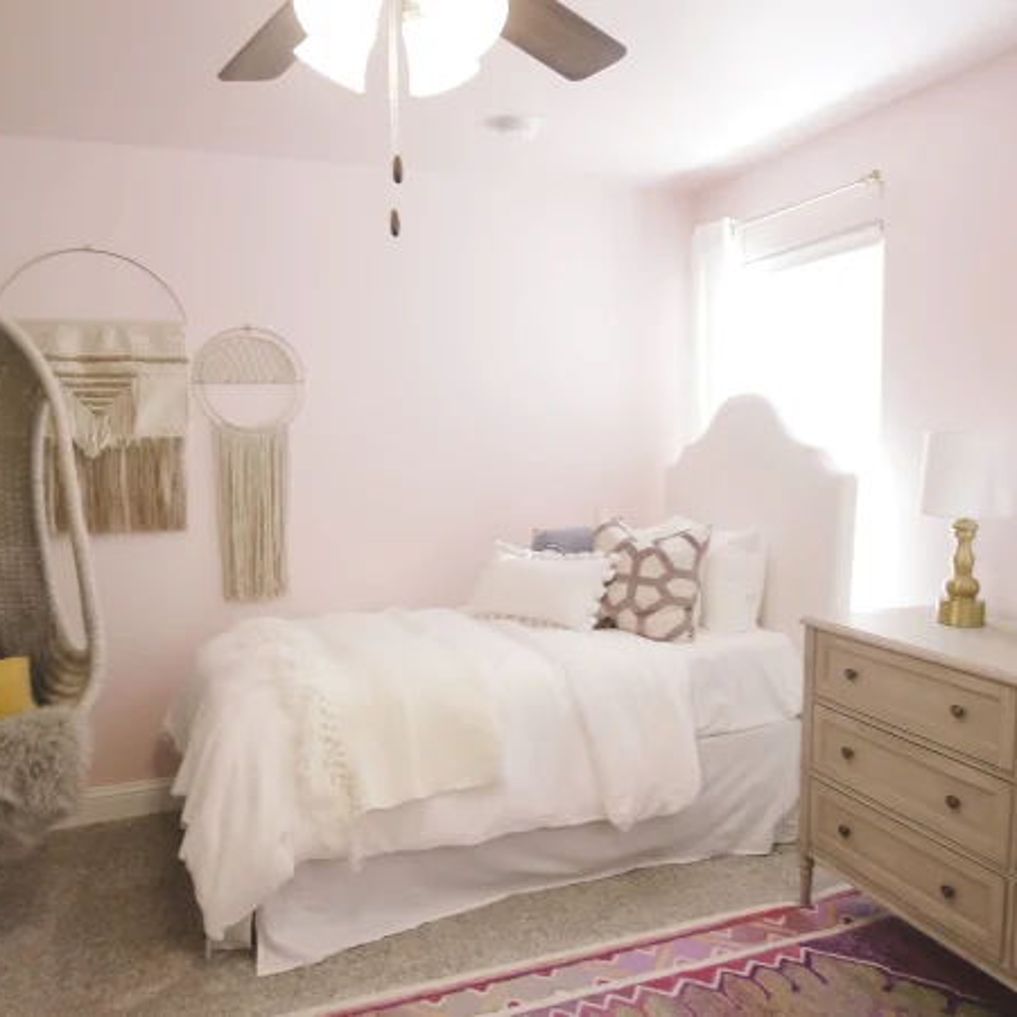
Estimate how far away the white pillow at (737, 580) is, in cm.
294.1
